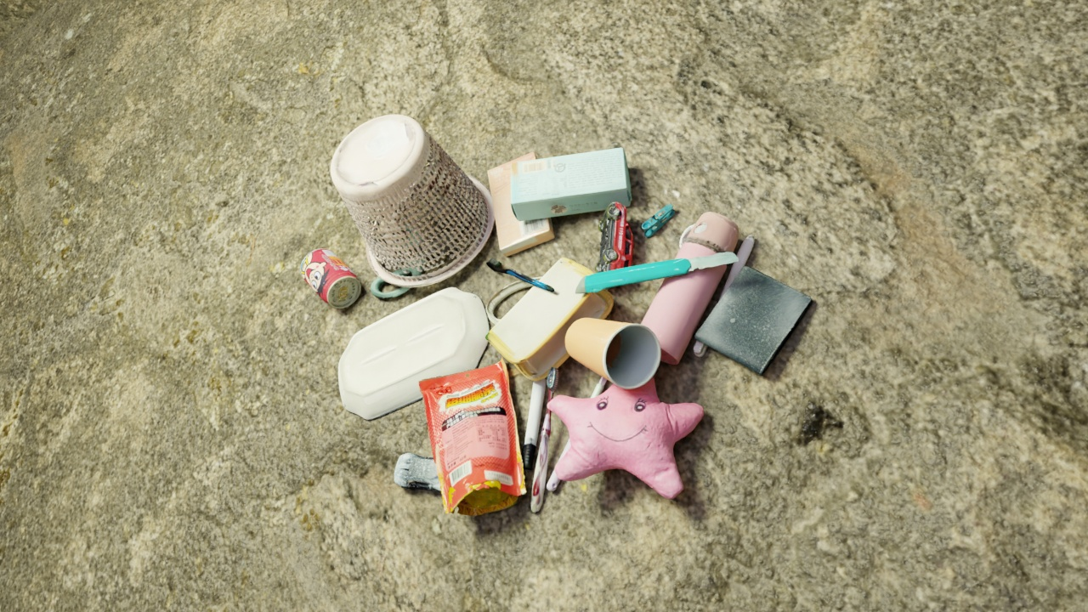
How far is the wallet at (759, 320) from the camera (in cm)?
96.5
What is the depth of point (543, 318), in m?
1.060
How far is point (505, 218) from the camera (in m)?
1.192
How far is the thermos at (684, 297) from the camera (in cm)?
101.0
